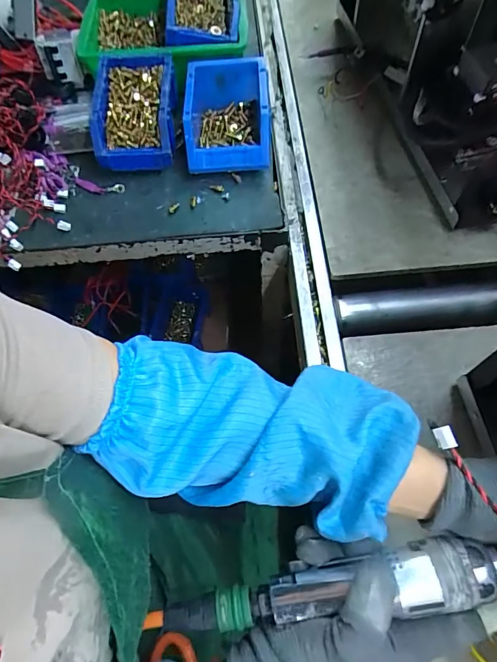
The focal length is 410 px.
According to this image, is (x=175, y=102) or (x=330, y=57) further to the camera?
(x=330, y=57)

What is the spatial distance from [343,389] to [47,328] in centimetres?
21.5

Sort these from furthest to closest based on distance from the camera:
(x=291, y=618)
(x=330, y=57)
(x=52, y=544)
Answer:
(x=330, y=57), (x=291, y=618), (x=52, y=544)

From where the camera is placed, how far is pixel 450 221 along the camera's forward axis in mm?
517

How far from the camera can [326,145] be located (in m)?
0.612

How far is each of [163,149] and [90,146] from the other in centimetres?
13.1

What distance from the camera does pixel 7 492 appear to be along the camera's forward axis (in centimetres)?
19.6

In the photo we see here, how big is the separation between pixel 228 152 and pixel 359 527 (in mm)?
451

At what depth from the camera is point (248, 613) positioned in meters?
0.284

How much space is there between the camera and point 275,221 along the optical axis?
0.519 m

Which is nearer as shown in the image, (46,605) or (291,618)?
(46,605)

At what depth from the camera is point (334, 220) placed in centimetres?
54.6

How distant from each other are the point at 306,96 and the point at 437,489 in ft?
2.018

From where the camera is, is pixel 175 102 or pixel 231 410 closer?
pixel 231 410

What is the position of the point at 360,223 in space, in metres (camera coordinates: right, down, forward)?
(0.147, -0.142, 0.539)

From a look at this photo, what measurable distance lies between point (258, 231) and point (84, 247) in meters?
0.224

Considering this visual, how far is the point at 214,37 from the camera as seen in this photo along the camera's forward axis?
58.7 centimetres

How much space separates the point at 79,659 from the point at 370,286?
44.2 centimetres

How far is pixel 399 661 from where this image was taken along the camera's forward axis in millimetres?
268

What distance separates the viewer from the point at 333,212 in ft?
1.812

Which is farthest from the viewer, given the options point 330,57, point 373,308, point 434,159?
point 330,57

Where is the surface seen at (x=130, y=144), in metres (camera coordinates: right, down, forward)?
(-0.156, -0.249, 0.530)

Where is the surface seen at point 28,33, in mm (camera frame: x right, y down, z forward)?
(-340, -462, 605)
